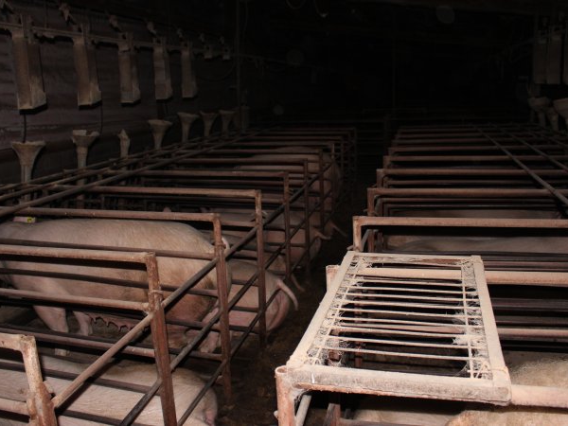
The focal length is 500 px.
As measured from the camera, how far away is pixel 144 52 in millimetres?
7878

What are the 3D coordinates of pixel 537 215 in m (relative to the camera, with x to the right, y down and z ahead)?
(2.81, 0.03, 5.55)

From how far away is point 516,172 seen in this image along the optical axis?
4.54 meters

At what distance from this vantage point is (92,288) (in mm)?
4086

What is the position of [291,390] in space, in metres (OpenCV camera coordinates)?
(0.02, 0.45, 1.28)

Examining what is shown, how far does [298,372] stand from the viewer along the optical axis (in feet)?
4.12

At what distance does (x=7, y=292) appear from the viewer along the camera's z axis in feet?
8.22

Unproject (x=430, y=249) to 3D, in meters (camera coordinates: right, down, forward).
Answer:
(1.32, 0.33, 4.53)

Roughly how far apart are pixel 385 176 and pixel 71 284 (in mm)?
2868

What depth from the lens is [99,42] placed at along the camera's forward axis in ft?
21.8

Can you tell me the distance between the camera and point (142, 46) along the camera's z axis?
751cm

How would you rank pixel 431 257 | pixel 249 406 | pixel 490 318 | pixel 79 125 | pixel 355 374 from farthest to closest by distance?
pixel 79 125 > pixel 249 406 > pixel 431 257 > pixel 490 318 > pixel 355 374

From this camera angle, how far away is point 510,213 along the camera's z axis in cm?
575

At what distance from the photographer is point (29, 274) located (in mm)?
3857

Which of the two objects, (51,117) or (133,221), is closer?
(133,221)

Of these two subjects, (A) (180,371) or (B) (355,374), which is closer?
(B) (355,374)

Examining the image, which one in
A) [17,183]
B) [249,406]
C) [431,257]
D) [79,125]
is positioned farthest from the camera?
[79,125]

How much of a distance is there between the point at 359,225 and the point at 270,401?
2.01 meters

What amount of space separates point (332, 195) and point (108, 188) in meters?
4.14

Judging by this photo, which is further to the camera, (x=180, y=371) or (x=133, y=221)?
(x=133, y=221)

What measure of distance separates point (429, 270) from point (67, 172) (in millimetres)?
4417

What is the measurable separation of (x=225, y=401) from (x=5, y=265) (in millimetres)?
2192

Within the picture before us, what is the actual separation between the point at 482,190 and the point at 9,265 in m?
3.75
